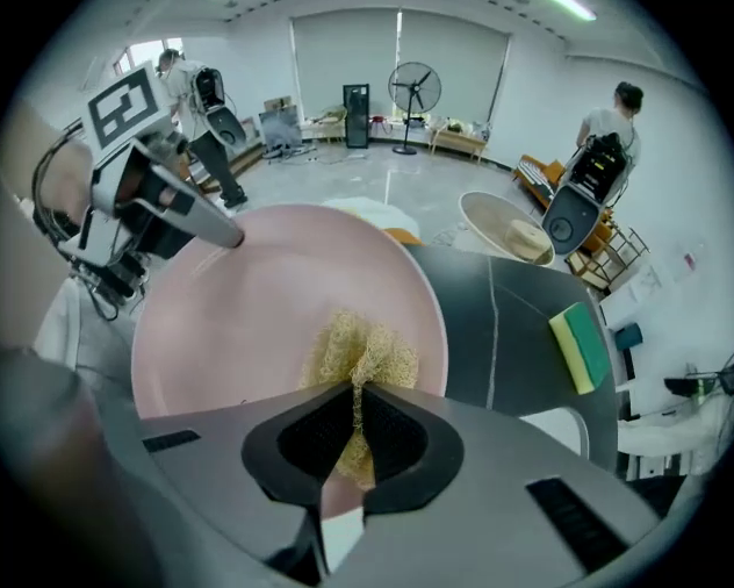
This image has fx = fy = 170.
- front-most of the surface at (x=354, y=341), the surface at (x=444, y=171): The surface at (x=354, y=341)
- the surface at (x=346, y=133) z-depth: 7 ft
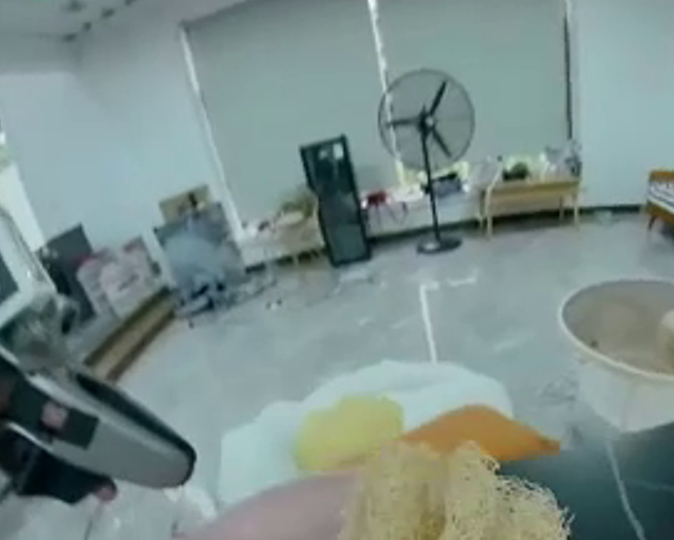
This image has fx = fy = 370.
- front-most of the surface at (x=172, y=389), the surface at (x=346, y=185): The surface at (x=172, y=389)
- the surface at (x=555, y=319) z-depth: 5 ft
